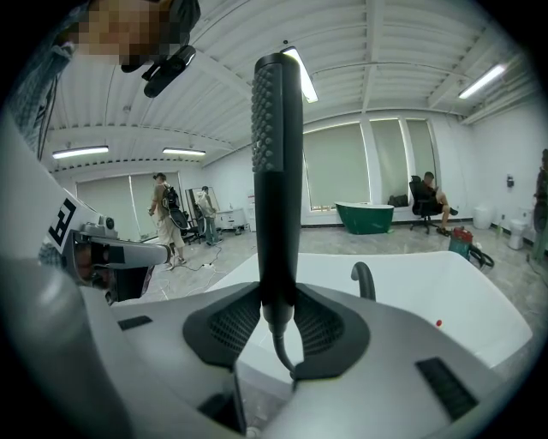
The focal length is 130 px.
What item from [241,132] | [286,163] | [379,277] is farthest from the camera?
[241,132]

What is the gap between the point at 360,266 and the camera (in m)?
0.22

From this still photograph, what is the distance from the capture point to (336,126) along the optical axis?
286.3 centimetres

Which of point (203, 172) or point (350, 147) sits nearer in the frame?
point (350, 147)

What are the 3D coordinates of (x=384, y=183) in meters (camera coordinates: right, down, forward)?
(2.713, -0.899, 2.630)

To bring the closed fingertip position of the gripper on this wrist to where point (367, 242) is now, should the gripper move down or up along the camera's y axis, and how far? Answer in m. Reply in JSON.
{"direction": "down", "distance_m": 0.394}

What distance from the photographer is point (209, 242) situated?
357.2cm

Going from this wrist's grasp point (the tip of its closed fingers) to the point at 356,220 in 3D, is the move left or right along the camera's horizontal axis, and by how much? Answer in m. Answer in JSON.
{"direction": "right", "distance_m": 1.720}

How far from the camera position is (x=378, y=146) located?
2.49m

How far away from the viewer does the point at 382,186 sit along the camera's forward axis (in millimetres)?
2681

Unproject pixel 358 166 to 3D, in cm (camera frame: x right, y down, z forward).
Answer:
(212.0, -135.3, 290.6)

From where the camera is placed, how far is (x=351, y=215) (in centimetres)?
255.6

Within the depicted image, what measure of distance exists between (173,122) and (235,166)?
2523 mm

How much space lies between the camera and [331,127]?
2.93m

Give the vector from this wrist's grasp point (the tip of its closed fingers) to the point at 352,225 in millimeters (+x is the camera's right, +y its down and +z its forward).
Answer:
(1689, 85, 2532)

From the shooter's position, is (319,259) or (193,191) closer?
(319,259)

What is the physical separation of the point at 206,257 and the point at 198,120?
10.325ft

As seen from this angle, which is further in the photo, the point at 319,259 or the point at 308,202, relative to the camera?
the point at 308,202

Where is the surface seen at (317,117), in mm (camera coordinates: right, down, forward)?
(1031, -2590, 2715)

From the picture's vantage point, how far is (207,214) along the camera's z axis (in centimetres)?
344.9

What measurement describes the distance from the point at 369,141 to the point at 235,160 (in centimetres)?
423.0

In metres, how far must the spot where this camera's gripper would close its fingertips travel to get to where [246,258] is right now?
2.46

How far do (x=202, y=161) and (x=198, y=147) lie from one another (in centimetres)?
156.1

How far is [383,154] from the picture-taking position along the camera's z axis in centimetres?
248.2

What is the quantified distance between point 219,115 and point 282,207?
3481 millimetres

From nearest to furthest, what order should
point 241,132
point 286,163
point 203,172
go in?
1. point 286,163
2. point 241,132
3. point 203,172

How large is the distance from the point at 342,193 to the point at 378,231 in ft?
4.54
